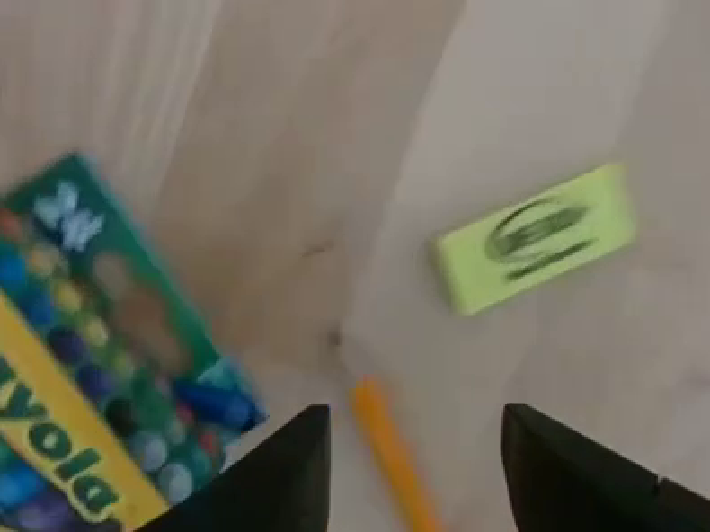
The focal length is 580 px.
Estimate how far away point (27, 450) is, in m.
0.101
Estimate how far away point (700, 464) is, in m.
0.162
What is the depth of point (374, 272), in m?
0.135
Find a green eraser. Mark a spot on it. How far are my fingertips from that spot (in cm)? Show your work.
Where the fingertips would meet: pixel (414, 425), depth ≈ 10.9 cm
Green eraser: pixel (568, 225), depth ≈ 13.6 cm
Ahead = object depth − fingertip depth = 13.6 − 10.9 = 2.7 cm
Right of the fingertips ≈ 3.9 cm
Down from the fingertips ≈ -4.2 cm
Straight-line distance = √(ahead² + right² + down²) = √(2.7² + 3.9² + (-4.2)²) = 6.3 cm
